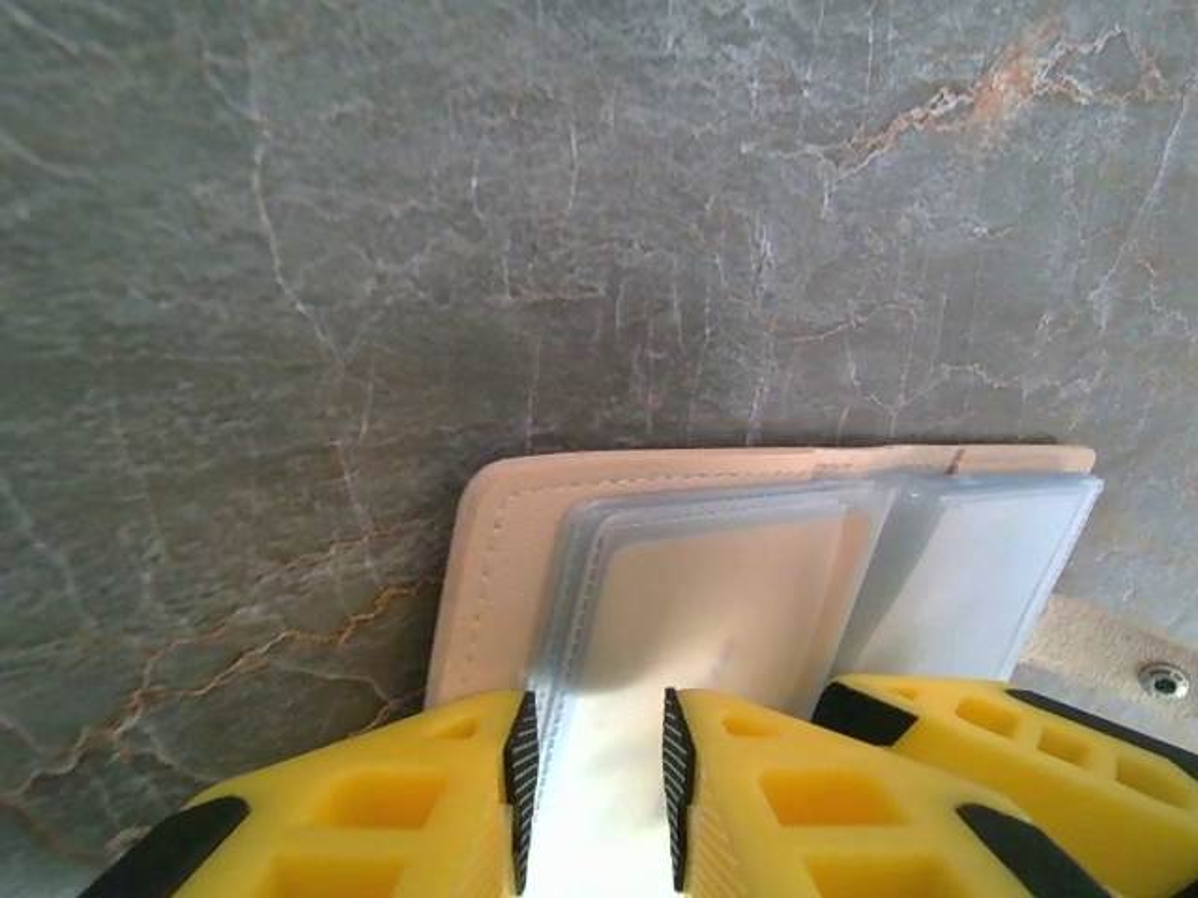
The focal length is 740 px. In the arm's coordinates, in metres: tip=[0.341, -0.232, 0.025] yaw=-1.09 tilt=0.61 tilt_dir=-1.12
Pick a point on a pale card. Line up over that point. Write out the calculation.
Pale card: pixel (721, 599)
Going straight down, the gripper lands at: (578, 700)
Error right in the image ≈ 0.025 m
Error up in the image ≈ 0.005 m
Image right, in the arm's axes = (cos(yaw), sin(yaw)) = (cos(-1.09), sin(-1.09)) = (0.462, -0.887)
Image up, in the arm's axes = (-sin(yaw), cos(yaw)) = (0.887, 0.462)
Move = error right × image right + error up × image up = 0.025 × (0.462, -0.887) + 0.005 × (0.887, 0.462) = (0.016, -0.020) m
Goal = tip + move = (0.341, -0.232) + (0.016, -0.020) = (0.357, -0.252) m
Distance to move = √(0.016² + (-0.020)²) = 0.026 m
Lined up to begin with (within 0.02 m)? 0.026 ≥ 0.02, so no
